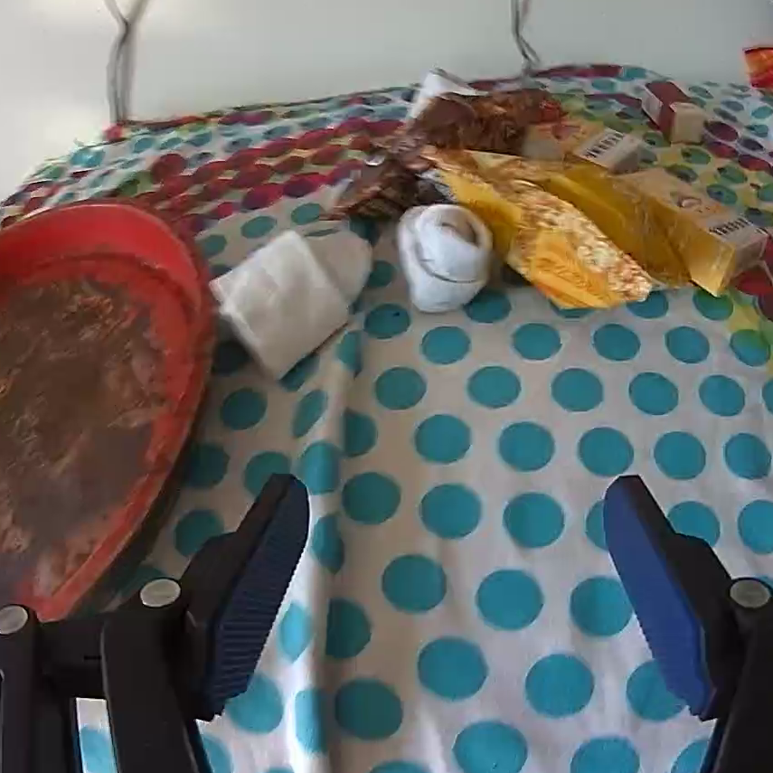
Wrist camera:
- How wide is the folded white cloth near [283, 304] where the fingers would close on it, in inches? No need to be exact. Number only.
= 2
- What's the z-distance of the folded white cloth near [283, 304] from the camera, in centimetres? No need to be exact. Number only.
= 24
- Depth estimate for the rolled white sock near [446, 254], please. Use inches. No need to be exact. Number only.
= 9
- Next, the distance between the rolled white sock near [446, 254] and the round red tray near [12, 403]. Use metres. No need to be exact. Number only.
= 0.27
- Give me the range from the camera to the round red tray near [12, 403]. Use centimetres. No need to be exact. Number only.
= 25
